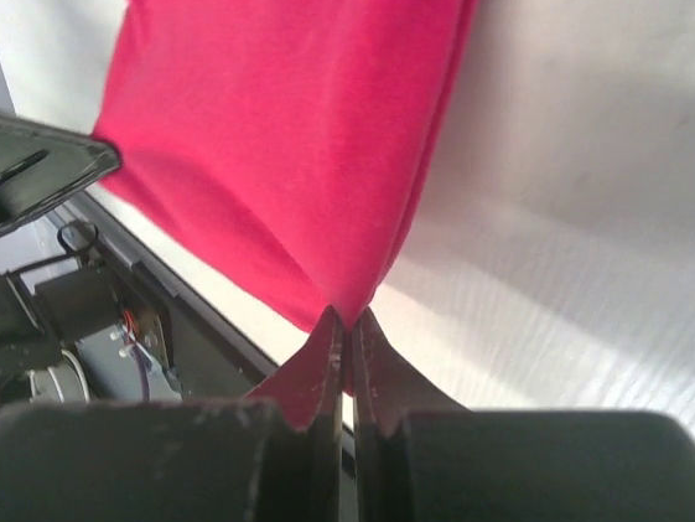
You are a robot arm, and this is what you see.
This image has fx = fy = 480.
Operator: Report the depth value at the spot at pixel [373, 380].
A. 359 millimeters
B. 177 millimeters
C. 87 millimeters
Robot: C.
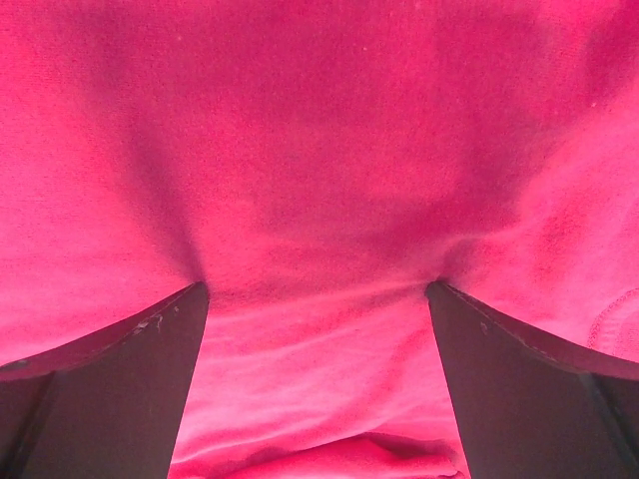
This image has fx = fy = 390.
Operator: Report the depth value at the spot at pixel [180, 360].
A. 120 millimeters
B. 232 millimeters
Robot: A.
